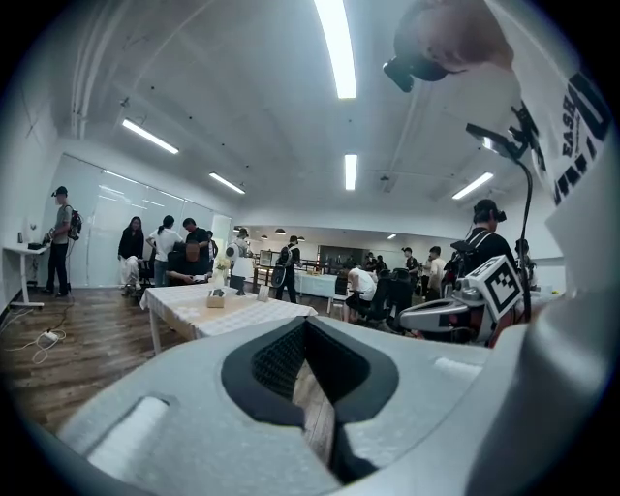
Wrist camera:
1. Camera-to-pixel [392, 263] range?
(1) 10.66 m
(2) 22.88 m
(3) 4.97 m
(3)
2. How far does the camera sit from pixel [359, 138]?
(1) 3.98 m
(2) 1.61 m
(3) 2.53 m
(3)
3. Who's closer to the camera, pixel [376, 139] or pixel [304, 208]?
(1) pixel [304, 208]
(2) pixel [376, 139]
(2)
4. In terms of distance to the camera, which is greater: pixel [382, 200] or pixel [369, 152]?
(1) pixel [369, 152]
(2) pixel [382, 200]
(2)
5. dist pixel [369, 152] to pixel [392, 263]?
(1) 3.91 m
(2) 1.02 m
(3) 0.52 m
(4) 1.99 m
(1)
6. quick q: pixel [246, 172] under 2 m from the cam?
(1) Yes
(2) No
(2)
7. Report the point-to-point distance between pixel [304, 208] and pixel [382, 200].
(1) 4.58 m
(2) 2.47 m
(2)
